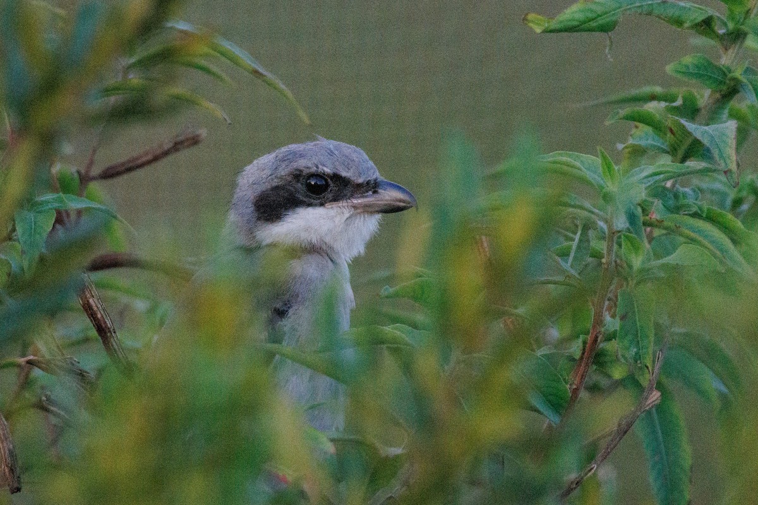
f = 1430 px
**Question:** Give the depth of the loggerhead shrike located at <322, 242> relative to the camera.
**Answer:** 33.2 centimetres

